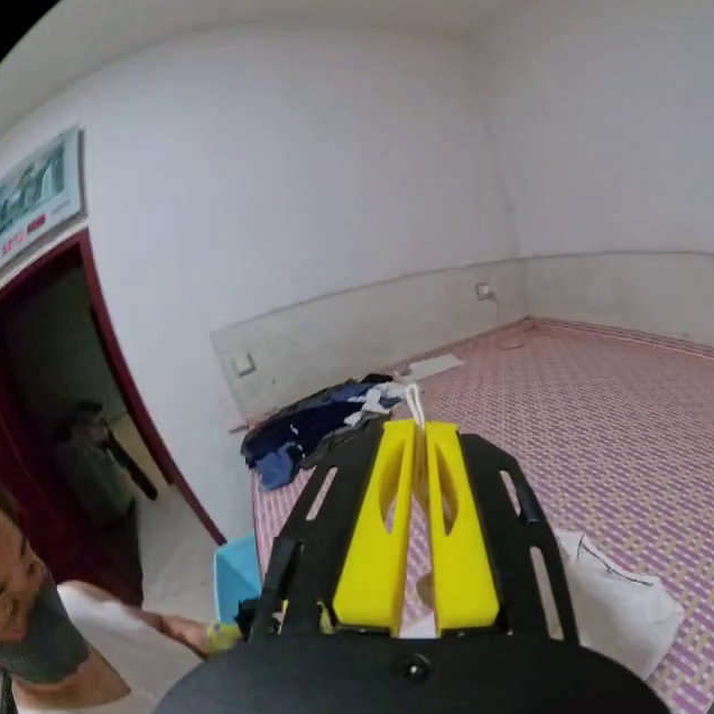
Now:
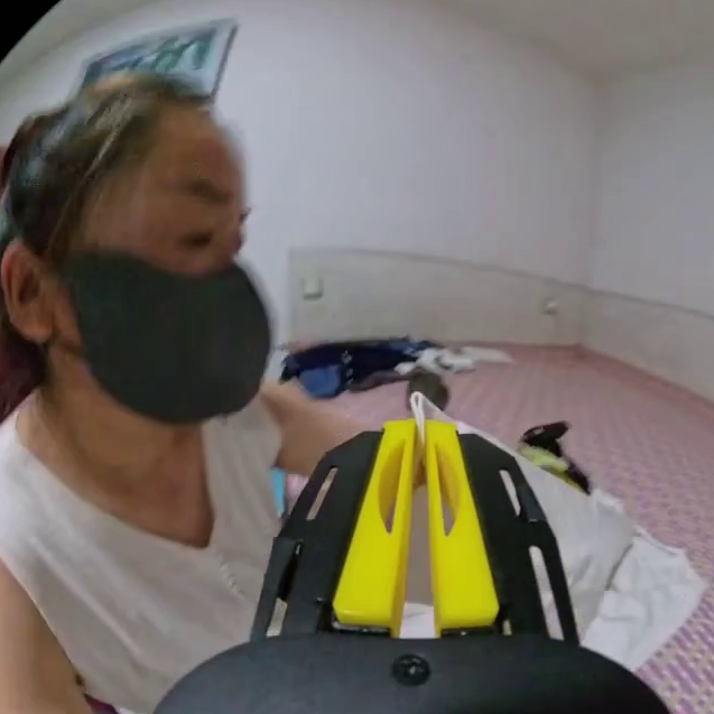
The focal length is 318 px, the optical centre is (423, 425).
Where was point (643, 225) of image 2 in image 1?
[553, 178]
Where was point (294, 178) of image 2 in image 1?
[186, 265]
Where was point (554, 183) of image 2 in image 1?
[448, 166]
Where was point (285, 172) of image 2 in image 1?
[175, 261]
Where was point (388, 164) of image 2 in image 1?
[272, 213]
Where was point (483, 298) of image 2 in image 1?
[414, 309]
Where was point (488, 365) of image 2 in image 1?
[437, 377]
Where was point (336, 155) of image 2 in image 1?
[218, 225]
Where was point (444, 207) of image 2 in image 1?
[343, 235]
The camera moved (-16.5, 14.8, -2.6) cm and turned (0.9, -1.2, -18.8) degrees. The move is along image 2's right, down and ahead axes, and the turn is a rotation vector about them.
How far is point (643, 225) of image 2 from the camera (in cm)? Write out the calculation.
In image 1: (553, 178)
Lens distortion: too large to triangulate
Depth ≈ 152.2 cm
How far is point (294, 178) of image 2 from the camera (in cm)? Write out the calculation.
In image 1: (186, 265)
Lens distortion: too large to triangulate
Depth ≈ 122.6 cm
